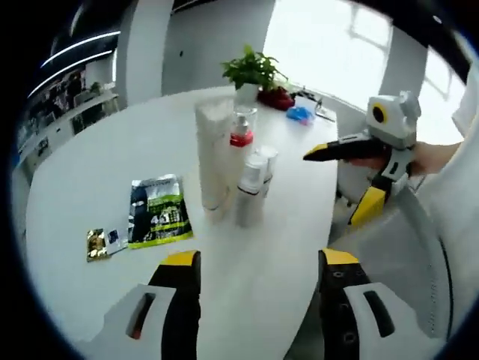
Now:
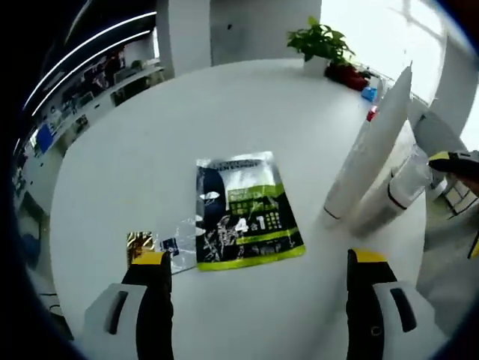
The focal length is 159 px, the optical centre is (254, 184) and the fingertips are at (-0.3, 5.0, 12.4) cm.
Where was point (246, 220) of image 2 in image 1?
[157, 216]
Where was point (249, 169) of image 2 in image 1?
[163, 186]
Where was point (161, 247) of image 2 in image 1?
[108, 237]
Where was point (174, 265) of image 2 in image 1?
[115, 247]
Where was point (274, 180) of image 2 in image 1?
[178, 191]
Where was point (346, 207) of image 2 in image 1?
[218, 202]
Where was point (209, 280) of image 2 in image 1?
[134, 254]
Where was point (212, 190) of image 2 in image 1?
[140, 200]
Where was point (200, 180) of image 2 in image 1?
[133, 194]
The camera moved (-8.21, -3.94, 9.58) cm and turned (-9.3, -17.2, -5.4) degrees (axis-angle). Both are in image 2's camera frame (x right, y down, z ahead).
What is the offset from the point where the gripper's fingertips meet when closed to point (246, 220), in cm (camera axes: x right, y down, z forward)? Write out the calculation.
Same point in image 1: (157, 216)
Lens distortion: too large to triangulate
Depth by eye ~ 17.9 cm
Right of the camera = (x - centre x) * depth / focal length = (246 - 254) * 17.9 / 159 = -0.9 cm
Down from the camera = (y - centre y) * depth / focal length = (220 - 184) * 17.9 / 159 = 4.1 cm
Offset = (right, down, depth) - fingertips = (-0.9, 4.1, 17.9) - (-0.3, 5.0, 12.4) = (-0.6, -0.9, 5.5) cm
Would the fingertips close on that exact spot? no
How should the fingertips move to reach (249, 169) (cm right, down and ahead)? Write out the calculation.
Same point in image 1: (163, 186)
Lens distortion: too large to triangulate
Depth by eye ~ 22.7 cm
Right of the camera = (x - centre x) * depth / focal length = (249 - 254) * 22.7 / 159 = -0.7 cm
Down from the camera = (y - centre y) * depth / focal length = (169 - 184) * 22.7 / 159 = -2.1 cm
Offset = (right, down, depth) - fingertips = (-0.7, -2.1, 22.7) - (-0.3, 5.0, 12.4) = (-0.4, -7.1, 10.3) cm
Would the fingertips close on that exact spot? no
